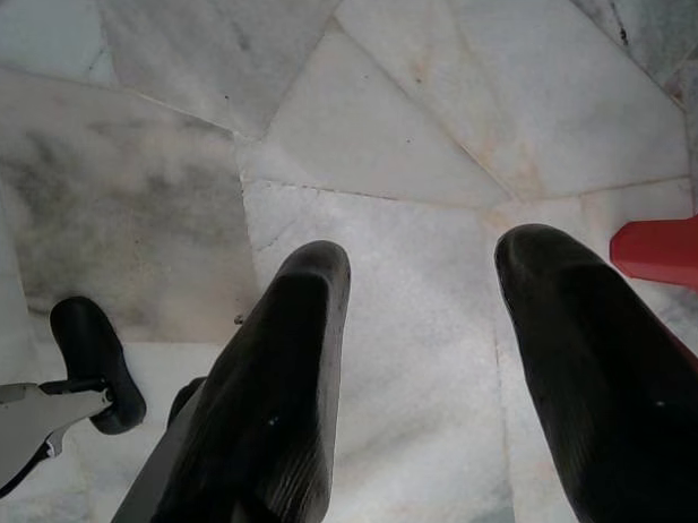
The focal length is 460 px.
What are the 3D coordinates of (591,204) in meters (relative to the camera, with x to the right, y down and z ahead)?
(0.356, -0.084, 0.664)

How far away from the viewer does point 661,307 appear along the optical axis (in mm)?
725

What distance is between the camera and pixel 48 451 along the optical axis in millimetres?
501

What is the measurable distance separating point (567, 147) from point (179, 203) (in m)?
0.548

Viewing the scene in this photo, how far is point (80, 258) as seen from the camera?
2.012ft

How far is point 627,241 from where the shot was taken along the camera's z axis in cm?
63.8

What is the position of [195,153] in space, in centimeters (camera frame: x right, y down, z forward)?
(-20.4, -14.3, 60.3)

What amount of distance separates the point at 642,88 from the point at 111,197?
752 mm

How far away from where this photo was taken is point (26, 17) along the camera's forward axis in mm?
565

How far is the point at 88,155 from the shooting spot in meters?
0.594

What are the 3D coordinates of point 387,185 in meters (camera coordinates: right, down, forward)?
(0.053, -0.106, 0.630)

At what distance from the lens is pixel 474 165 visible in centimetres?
63.7

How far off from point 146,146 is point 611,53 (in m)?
0.649

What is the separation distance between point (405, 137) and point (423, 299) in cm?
23.1

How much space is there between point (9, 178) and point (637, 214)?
875 millimetres

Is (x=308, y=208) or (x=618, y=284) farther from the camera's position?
(x=308, y=208)

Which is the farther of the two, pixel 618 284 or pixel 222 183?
pixel 222 183

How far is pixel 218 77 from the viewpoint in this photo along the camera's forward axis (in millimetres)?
591

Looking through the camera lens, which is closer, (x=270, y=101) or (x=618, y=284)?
(x=618, y=284)

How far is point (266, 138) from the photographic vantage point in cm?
60.7

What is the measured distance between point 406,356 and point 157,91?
0.499 metres
